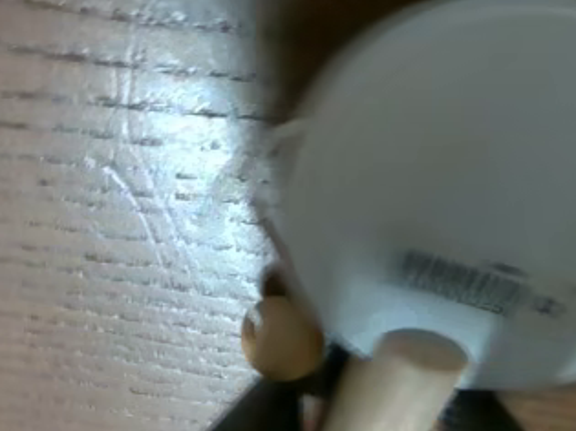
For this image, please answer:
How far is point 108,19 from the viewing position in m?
0.068

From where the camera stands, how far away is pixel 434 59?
0.190 ft

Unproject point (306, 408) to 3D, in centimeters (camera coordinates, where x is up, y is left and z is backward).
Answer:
(-3.0, -0.3, -9.3)

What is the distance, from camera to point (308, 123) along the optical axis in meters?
0.068

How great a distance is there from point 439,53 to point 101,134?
0.044 metres

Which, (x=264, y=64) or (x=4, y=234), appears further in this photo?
(x=4, y=234)

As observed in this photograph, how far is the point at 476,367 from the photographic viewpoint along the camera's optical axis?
78 millimetres

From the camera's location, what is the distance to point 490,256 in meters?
0.067

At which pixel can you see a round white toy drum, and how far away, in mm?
(509, 178), 62 mm

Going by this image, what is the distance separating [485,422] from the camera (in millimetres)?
73

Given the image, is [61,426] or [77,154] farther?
[61,426]

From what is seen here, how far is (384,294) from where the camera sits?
7.3 cm

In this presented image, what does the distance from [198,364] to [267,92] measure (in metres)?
0.051

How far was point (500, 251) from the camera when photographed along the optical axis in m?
0.067

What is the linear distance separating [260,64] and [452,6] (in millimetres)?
22

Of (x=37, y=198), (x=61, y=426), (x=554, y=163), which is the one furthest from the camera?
(x=61, y=426)

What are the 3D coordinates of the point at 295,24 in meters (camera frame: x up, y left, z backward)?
(0.021, -0.001, -0.064)
